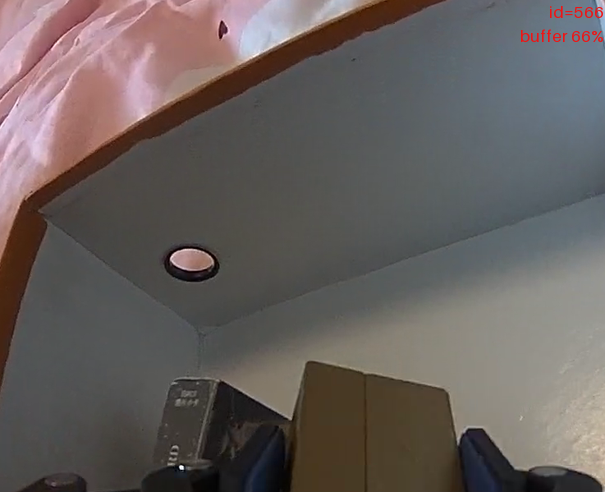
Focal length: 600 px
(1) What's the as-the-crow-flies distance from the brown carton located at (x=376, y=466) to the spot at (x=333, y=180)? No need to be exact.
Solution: about 12 centimetres
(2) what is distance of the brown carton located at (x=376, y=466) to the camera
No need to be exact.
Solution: about 12 centimetres
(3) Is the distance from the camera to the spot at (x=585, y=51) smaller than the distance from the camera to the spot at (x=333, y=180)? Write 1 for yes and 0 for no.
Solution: 1
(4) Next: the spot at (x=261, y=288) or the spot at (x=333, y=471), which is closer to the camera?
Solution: the spot at (x=333, y=471)
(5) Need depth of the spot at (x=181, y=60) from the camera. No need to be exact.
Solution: about 38 centimetres
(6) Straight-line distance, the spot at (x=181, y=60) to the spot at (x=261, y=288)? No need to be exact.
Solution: about 18 centimetres
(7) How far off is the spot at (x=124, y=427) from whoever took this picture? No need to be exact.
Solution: about 23 centimetres
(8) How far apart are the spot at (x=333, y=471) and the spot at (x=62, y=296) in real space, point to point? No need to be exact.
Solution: about 14 centimetres
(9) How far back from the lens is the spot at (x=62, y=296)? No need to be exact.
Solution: about 22 centimetres
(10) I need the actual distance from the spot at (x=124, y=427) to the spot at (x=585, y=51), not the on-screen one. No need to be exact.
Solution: about 21 centimetres
